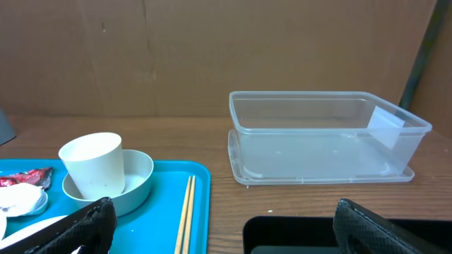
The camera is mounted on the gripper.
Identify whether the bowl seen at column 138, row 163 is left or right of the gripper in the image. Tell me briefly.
Left, judging by the image.
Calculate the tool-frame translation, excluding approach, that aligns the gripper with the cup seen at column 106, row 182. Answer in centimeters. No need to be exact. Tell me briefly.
Go 16cm left and 13cm down.
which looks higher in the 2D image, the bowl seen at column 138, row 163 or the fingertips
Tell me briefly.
The bowl seen at column 138, row 163 is higher in the 2D image.
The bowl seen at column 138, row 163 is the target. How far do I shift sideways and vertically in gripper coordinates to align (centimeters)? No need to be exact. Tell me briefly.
The gripper should go 14cm left and 14cm down.
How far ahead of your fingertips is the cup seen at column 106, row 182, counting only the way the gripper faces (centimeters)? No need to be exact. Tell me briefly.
Roughly 18cm.
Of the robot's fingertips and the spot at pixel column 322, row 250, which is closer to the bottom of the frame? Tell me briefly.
The spot at pixel column 322, row 250 is closer to the bottom edge than the robot's fingertips.
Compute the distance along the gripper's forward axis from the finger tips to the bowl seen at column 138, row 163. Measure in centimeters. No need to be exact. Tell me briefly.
Roughly 25cm ahead of the tips.
